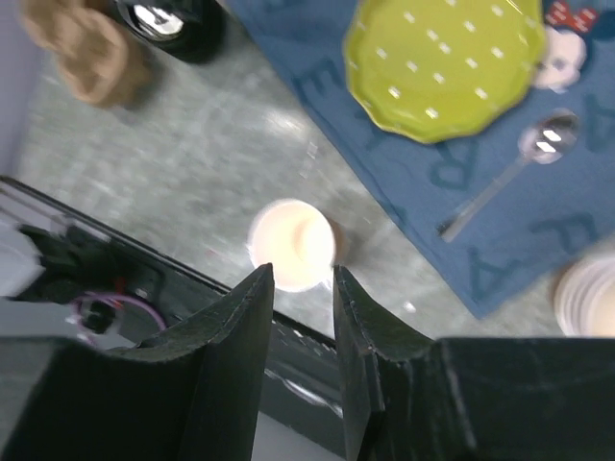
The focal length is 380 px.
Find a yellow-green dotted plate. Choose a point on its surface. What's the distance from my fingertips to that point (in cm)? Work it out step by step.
Where the fingertips would meet: pixel (301, 275), depth ≈ 14.9 cm
Yellow-green dotted plate: pixel (436, 67), depth ≈ 40.4 cm
Forward = object depth - fingertip depth = 40.4 - 14.9 = 25.5 cm
Right of the fingertips ≈ 13.6 cm
Down from the fingertips ≈ -19.1 cm
Total distance = √(forward² + right² + down²) = √(25.5² + 13.6² + (-19.1)²) = 34.6 cm
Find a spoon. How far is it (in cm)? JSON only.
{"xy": [548, 139], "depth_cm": 36.3}
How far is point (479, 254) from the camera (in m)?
0.395
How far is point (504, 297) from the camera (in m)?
0.386
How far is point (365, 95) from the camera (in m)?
0.423
